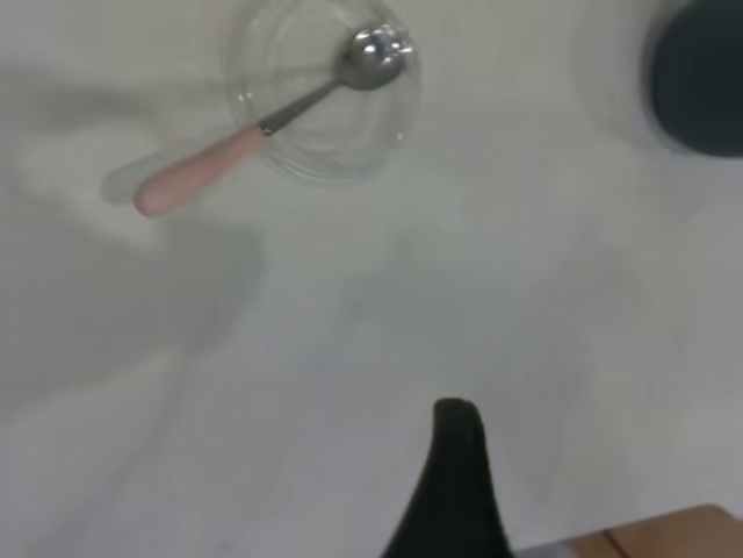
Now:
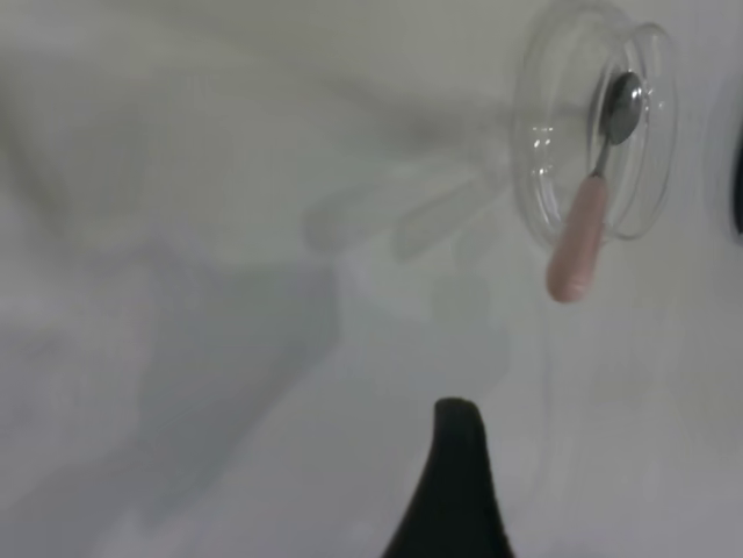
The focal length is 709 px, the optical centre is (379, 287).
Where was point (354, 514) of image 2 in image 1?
[130, 387]
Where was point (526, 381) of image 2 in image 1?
[324, 299]
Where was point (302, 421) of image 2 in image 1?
[59, 320]
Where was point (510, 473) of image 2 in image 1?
[321, 372]
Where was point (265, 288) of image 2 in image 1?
[2, 234]
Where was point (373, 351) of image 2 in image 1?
[121, 274]
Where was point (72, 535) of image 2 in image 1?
out of view
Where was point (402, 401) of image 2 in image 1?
[163, 310]
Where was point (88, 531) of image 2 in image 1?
out of view
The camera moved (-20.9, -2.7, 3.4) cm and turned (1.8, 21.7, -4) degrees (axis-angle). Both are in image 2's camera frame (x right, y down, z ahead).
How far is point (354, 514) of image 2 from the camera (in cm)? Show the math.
In image 1: (130, 387)
Lens distortion: small
Without the rotation = (130, 387) rotated by (-1.8, -21.7, 4) degrees = (-251, 405)
Parallax in x = -251 − 354 = -605 px
Pixels from centre = -251 − 379 = -630 px
Depth = (focal length × move right − pixels from centre × move ahead) / parallax = (709 × (-20.9) − (-630) × 3.4) / (-605) = (-14818.1 − (-2142)) / (-605) = -12676.1 / (-605) = 21.0 cm
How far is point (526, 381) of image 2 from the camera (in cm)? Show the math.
In image 1: (324, 299)
Lens distortion: small
Without the rotation = (324, 299) rotated by (-1.8, -21.7, 4) degrees = (29, 310)
Parallax in x = 29 − 526 = -497 px
Pixels from centre = 29 − 379 = -350 px
Depth = (focal length × move right − pixels from centre × move ahead) / parallax = (709 × (-20.9) − (-350) × 3.4) / (-497) = (-14818.1 − (-1190)) / (-497) = -13628.1 / (-497) = 27.4 cm
